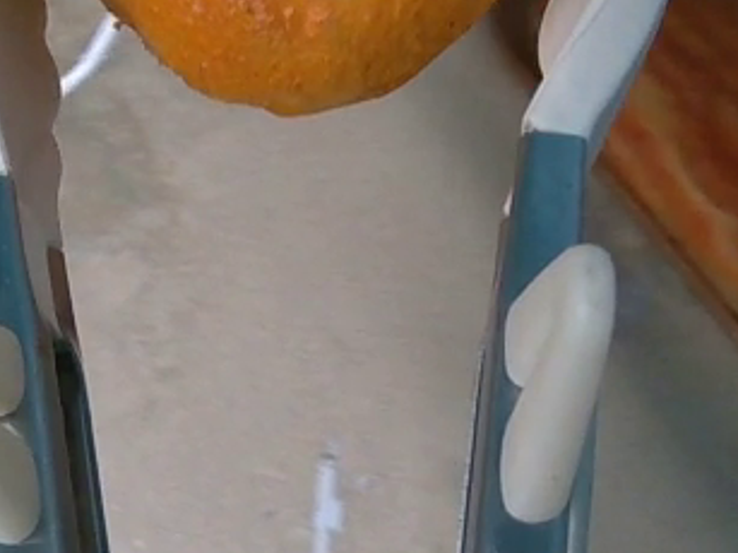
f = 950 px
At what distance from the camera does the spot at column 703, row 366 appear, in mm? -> 267
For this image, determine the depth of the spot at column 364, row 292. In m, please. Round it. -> 0.27
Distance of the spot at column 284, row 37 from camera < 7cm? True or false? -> false
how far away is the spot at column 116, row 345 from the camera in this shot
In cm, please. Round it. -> 27
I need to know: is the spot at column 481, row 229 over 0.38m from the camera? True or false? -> false
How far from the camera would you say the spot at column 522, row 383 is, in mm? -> 81
